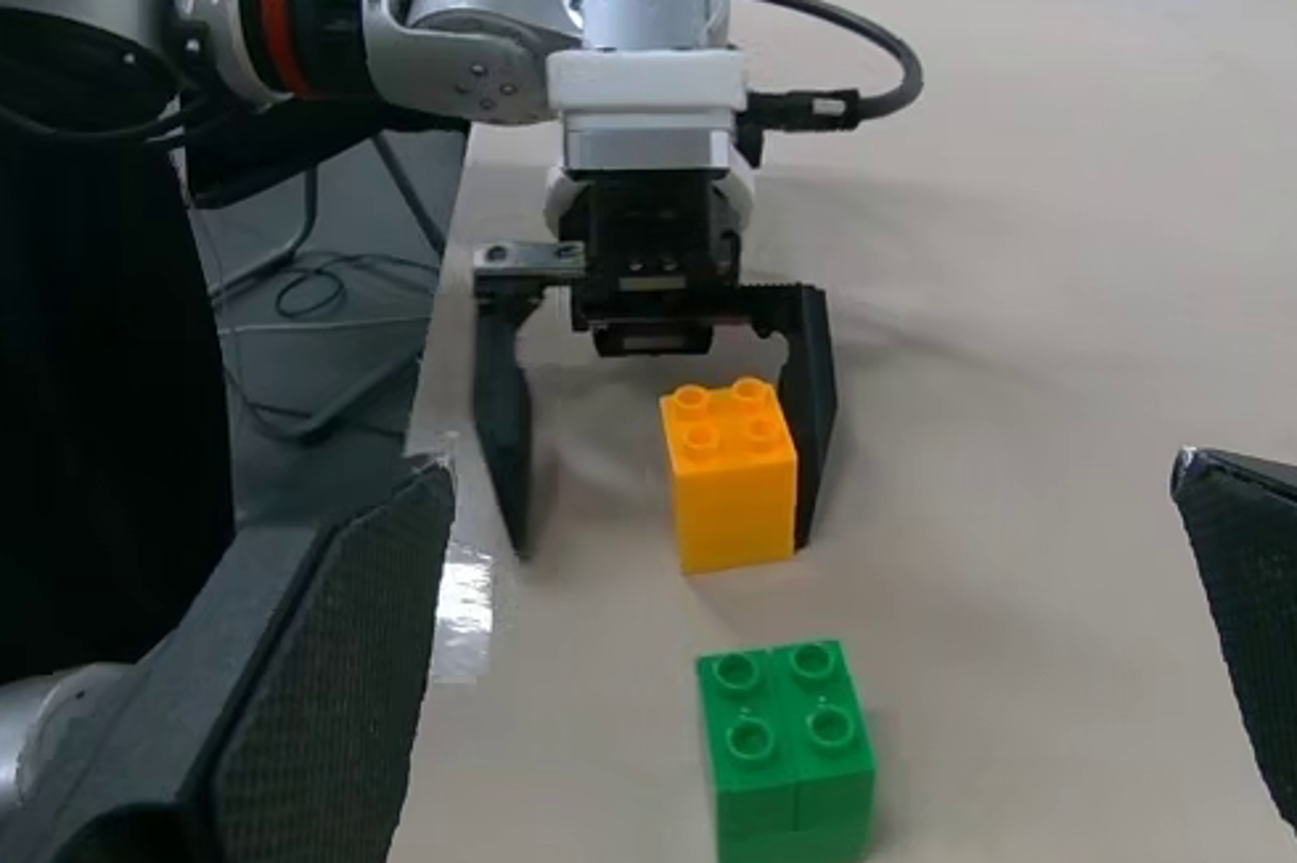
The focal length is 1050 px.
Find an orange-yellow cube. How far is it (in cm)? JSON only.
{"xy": [726, 438], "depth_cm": 25.0}
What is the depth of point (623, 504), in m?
0.288
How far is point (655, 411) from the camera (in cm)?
31.9
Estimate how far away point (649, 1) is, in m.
0.311
